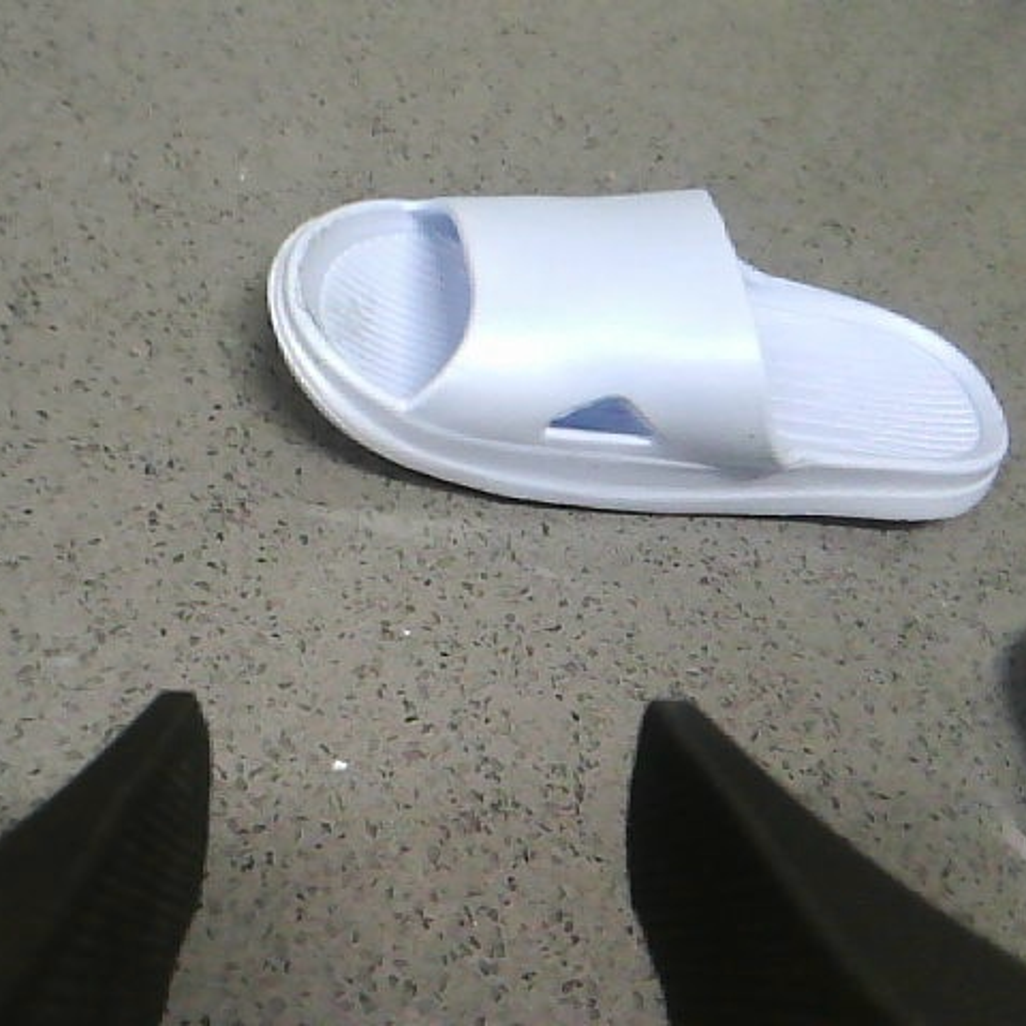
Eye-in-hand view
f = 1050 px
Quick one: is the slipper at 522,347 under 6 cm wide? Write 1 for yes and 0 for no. 0
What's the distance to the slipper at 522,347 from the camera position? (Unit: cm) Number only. 26
